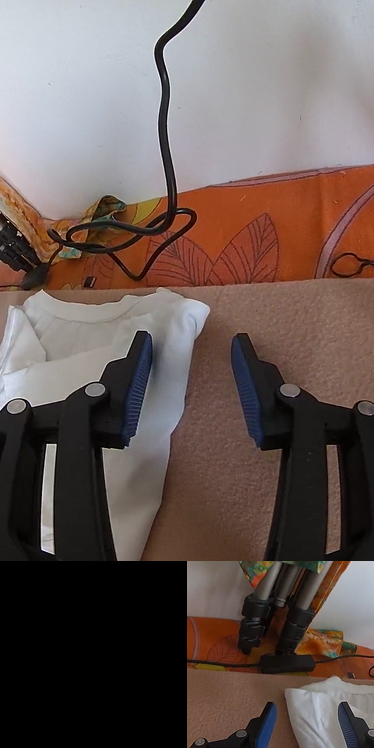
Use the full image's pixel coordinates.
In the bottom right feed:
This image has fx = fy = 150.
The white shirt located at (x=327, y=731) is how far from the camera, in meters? 0.129 m
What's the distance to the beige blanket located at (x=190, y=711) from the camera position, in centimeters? 11.9 cm
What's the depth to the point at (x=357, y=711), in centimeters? 16.3 cm
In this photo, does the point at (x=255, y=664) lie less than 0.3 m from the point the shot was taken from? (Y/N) Y
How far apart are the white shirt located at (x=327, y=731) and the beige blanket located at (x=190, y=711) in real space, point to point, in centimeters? 14.0 cm
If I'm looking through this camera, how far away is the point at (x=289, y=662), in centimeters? 18.5 cm
